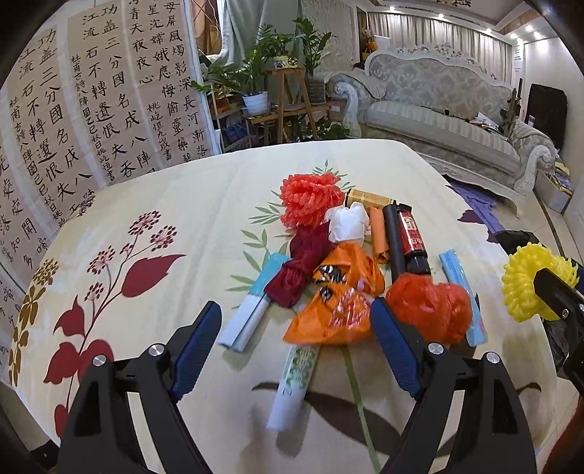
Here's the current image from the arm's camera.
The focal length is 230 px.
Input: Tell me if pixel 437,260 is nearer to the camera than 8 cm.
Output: no
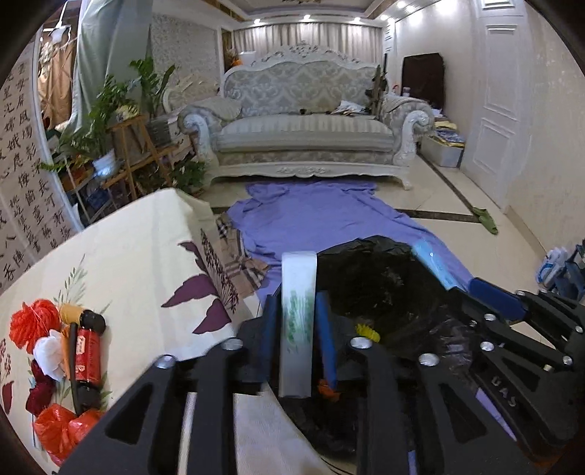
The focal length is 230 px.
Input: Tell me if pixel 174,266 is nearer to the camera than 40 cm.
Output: yes
